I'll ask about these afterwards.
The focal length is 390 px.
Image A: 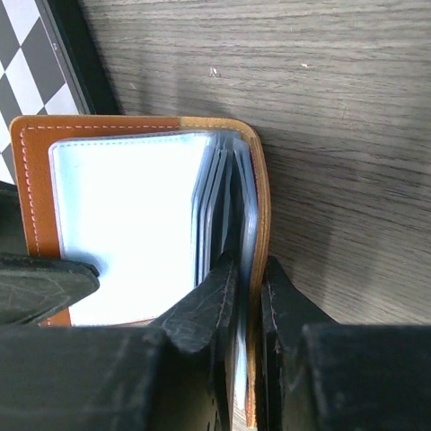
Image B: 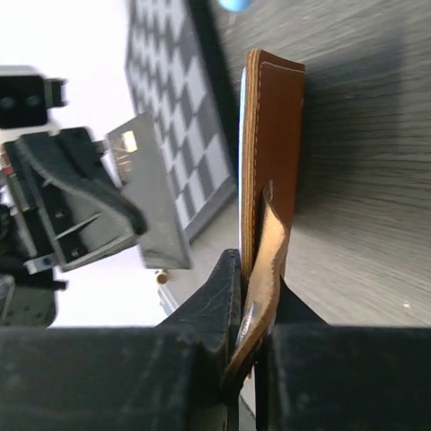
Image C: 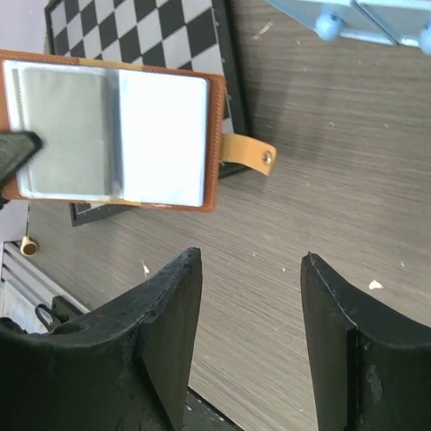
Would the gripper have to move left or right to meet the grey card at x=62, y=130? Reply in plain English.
Left.
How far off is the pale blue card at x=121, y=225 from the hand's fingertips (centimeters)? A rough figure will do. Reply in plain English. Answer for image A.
roughly 5 centimetres
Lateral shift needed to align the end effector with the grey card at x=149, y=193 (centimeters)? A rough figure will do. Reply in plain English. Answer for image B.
6 centimetres to the left.
